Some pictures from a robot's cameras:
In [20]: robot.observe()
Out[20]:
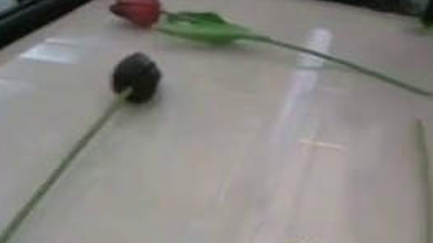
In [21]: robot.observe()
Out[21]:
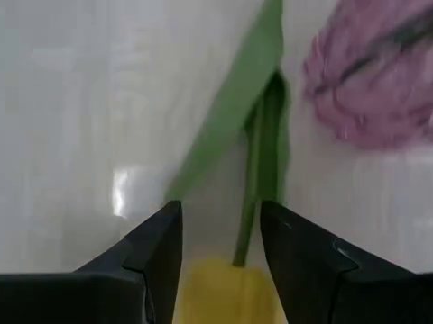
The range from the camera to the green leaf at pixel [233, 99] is 13 centimetres.
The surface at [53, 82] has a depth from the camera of 12 centimetres.
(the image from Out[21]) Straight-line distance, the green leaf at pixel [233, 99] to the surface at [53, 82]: 8 centimetres.
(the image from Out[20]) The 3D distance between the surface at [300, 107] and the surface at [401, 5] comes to 29 centimetres.
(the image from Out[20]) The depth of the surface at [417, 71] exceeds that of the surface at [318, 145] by 12 centimetres.
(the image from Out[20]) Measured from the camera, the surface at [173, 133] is 41 centimetres away.
